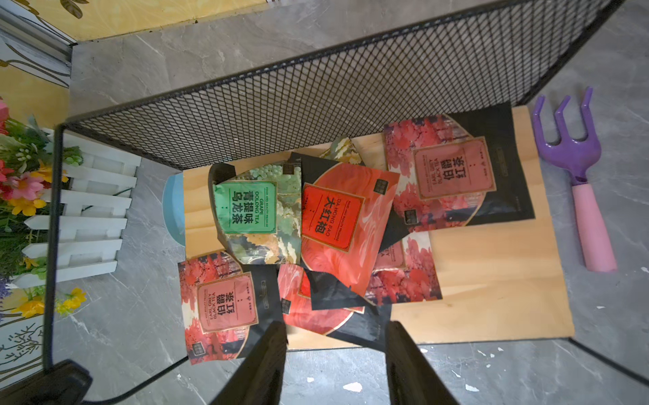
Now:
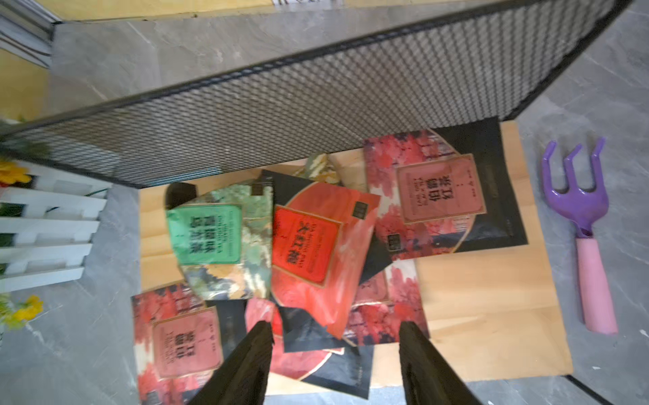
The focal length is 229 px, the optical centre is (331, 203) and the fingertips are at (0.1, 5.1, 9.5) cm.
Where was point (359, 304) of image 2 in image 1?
[378, 270]
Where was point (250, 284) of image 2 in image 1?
[283, 251]
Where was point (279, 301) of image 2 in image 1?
[308, 266]
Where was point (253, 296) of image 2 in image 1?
[286, 261]
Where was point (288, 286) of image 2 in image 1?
[316, 252]
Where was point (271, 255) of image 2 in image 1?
[301, 226]
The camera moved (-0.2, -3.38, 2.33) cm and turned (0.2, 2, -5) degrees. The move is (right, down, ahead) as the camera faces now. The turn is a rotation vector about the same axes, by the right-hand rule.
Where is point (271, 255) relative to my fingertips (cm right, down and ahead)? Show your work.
Same point in image 1: (301, 226)
Lens distortion: small, but non-square pixels can throw off triangulation
Depth by eye ≈ 15.1 cm
Right of the camera ≈ -3.9 cm
Down from the camera ≈ 3.2 cm
Offset = (right, down, depth) − fingertips = (-3.9, 3.2, 15.1) − (0.1, 5.1, 9.5) = (-4.0, -1.9, 5.6) cm
Between the fingers? no
